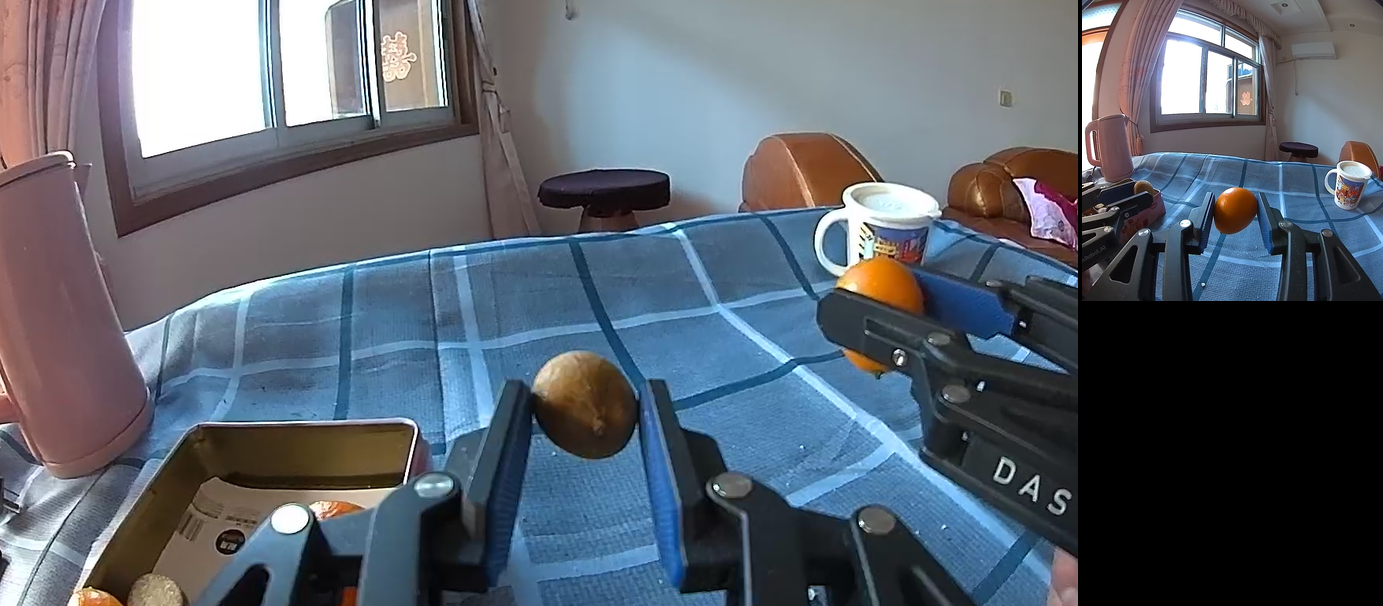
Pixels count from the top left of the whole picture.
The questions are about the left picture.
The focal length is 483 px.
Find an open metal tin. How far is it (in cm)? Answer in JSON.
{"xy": [204, 442], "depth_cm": 19.5}
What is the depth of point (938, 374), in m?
0.095
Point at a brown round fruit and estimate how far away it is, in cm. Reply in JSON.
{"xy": [586, 403], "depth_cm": 11.2}
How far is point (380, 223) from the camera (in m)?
1.656
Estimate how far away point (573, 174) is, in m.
2.319
